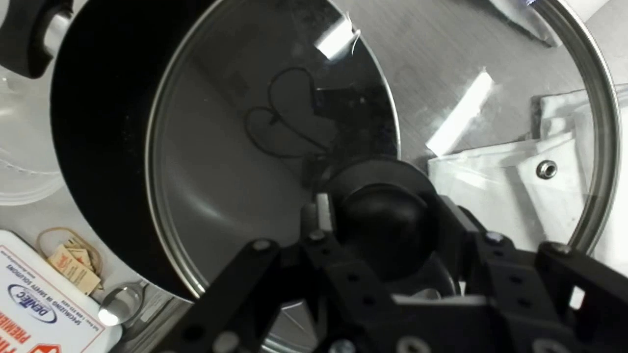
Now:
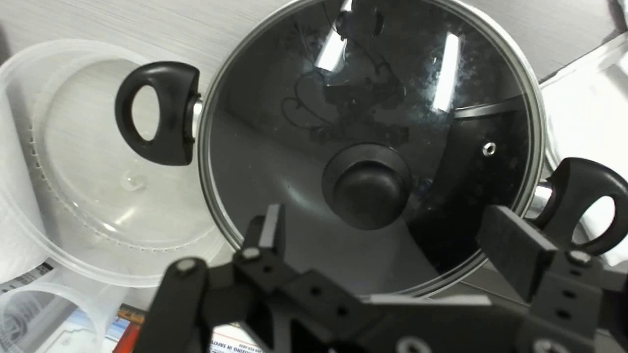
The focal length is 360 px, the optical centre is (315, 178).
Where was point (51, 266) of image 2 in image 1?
out of view
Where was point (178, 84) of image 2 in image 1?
out of view
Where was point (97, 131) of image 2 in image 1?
out of view
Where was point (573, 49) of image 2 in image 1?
[484, 134]
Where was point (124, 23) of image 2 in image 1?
out of view
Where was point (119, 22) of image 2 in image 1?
out of view
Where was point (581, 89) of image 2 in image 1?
[478, 178]
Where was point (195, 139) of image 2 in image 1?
[47, 53]
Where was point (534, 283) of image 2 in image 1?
on the gripper
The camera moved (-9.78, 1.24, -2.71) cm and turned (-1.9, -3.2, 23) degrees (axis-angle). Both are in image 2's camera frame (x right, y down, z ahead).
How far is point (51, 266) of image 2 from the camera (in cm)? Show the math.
Match in image 1: out of view, so can't triangulate
Depth ≈ 44.7 cm
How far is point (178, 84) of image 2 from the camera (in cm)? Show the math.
Match in image 1: out of view, so can't triangulate
Depth ≈ 26.0 cm
